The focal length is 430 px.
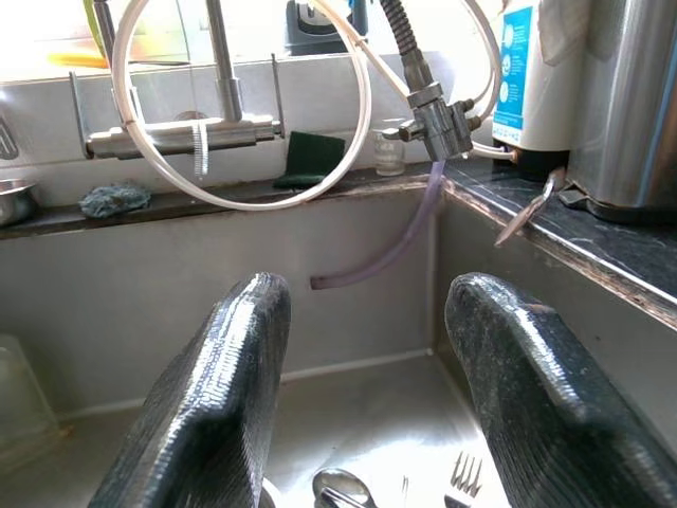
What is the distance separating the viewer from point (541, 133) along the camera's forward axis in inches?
14.72

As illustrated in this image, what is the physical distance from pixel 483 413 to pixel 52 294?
1.590ft

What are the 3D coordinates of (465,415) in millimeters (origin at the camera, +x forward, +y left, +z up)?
(444, -132, -173)

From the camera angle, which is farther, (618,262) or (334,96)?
(334,96)

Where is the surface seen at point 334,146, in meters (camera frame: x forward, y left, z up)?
(0.465, 0.008, 0.119)

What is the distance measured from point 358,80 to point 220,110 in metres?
0.151

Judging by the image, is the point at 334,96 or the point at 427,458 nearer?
the point at 427,458

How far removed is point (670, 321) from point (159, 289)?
0.437 metres

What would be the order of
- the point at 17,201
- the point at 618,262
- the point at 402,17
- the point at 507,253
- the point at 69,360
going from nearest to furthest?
the point at 618,262 → the point at 402,17 → the point at 507,253 → the point at 17,201 → the point at 69,360

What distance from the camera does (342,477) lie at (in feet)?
1.263

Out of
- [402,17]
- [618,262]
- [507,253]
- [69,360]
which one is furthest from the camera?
[69,360]

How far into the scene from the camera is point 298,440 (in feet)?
1.437

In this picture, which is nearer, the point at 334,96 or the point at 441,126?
the point at 441,126

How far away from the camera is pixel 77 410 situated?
1.597ft

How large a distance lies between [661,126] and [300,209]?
30.6cm

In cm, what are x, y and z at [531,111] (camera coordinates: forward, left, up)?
(37.7, -17.2, 12.9)

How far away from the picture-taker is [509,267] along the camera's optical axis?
0.327m

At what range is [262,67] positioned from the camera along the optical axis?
16.56 inches

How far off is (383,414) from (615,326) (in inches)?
11.20

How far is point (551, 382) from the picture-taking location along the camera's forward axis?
0.060 m

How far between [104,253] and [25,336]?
0.134 metres

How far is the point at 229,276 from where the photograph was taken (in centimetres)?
45.9

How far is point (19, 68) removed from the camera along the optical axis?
0.433 meters
